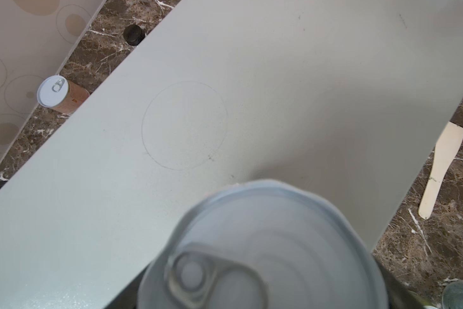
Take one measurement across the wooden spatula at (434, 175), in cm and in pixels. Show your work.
Physical size ≈ 21.2 cm
Edge pixels: (418, 213), (456, 125)
Size in the image = √((456 - 418)² + (213 - 125)²) = 96 px
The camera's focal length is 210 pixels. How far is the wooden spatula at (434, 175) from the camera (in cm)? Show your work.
Depth = focal length · physical size / size in the image = 210 · 21.2 / 96 = 46.4 cm
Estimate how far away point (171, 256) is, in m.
0.079
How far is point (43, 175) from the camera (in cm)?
14.7
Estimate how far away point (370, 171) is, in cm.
13.3
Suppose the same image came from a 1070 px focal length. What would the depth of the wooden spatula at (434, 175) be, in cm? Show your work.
Depth = focal length · physical size / size in the image = 1070 · 21.2 / 96 = 236.3 cm
